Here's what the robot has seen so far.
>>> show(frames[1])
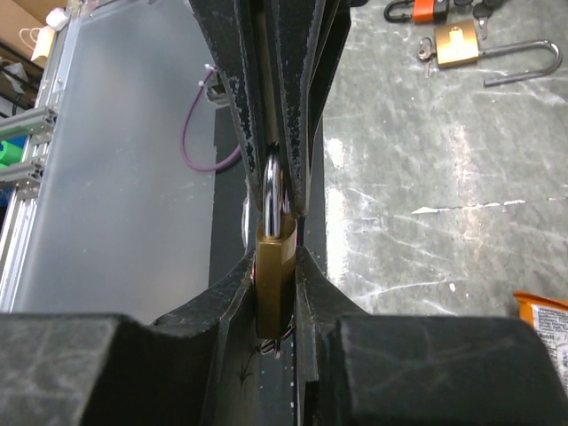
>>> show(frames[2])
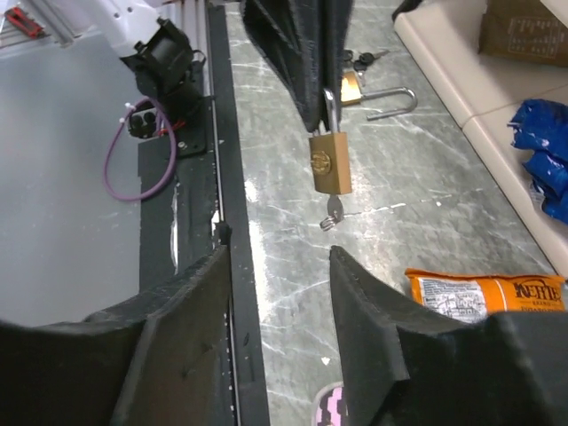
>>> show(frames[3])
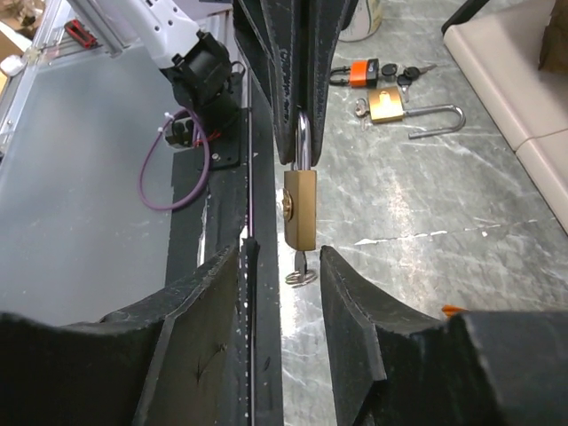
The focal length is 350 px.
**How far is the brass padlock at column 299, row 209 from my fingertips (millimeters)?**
approx. 26 mm

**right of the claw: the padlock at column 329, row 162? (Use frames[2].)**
yes

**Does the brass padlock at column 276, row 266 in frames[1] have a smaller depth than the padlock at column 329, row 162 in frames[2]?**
yes

